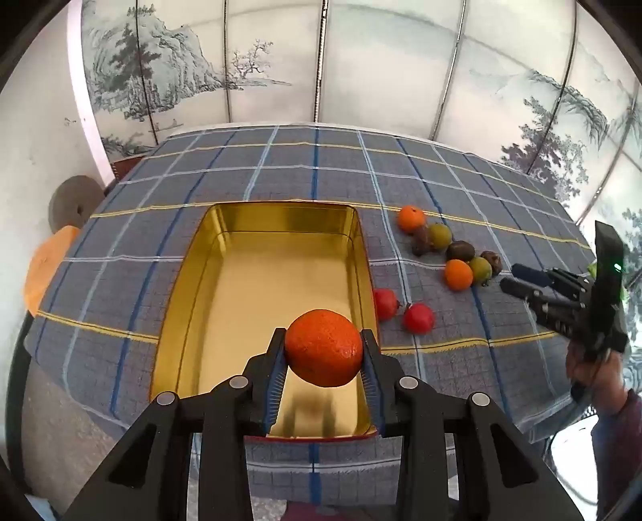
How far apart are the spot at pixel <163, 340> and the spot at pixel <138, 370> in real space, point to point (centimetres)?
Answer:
About 7.2 centimetres.
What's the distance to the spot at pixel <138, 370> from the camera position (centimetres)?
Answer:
About 18.3 centimetres.
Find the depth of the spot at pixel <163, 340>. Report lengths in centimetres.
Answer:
About 16.7 centimetres.
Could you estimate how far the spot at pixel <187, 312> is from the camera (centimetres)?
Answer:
About 22.1 centimetres.
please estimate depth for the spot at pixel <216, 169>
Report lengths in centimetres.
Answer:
About 39.9 centimetres.
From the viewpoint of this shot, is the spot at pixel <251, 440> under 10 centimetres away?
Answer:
Nope.
